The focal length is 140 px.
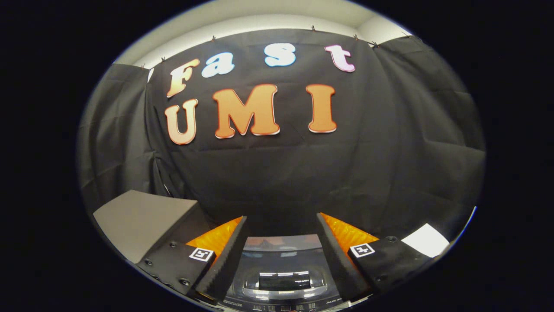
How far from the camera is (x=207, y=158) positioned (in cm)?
80.7

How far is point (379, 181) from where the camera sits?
2.597 ft

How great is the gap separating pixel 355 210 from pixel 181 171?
133.5cm

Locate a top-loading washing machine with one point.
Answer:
(281, 277)

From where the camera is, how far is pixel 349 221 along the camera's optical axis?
2.894ft

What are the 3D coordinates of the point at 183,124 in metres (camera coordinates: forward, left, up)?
(0.733, 0.646, 0.260)

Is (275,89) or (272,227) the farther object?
(272,227)

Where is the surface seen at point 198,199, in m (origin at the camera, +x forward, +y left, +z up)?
(0.931, 0.662, -0.375)

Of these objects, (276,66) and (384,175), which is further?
(384,175)

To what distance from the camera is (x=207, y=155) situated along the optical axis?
800mm

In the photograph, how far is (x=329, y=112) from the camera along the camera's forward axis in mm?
713

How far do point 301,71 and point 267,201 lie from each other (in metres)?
0.946

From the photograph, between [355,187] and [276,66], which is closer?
[276,66]

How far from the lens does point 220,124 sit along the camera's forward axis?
0.740 metres

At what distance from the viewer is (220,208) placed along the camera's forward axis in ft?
3.037

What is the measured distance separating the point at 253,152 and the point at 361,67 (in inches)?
39.43

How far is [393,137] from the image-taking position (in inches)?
28.47

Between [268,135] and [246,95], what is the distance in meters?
0.301
